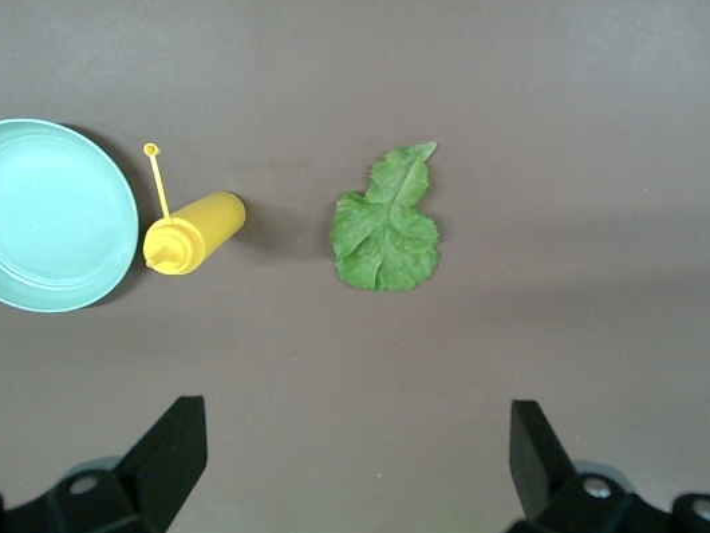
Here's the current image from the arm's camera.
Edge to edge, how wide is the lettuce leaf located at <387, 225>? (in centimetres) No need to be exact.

10 cm

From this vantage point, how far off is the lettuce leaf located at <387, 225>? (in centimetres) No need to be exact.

54 cm

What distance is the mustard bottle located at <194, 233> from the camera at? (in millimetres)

412 mm

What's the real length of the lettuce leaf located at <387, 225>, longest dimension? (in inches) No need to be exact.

6 in

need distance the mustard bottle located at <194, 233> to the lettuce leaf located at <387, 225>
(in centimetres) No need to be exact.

20 cm

